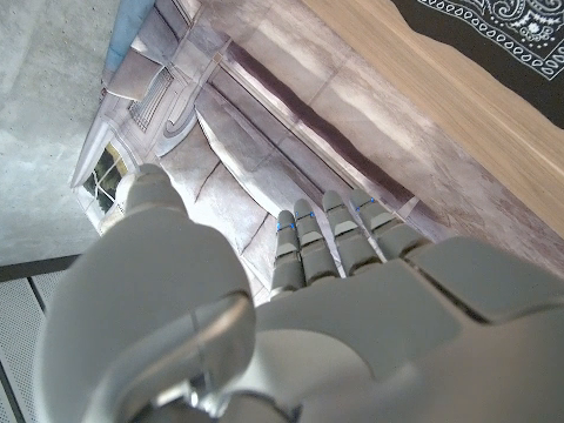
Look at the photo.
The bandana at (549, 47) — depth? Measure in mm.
227 millimetres.
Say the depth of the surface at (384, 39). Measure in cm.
45.2 centimetres.
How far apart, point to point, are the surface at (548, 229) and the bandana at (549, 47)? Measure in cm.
38.1 centimetres.
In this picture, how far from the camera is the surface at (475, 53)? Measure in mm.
301 millimetres.
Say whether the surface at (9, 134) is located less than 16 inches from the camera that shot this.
No.
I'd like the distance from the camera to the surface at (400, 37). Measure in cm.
40.7 centimetres.
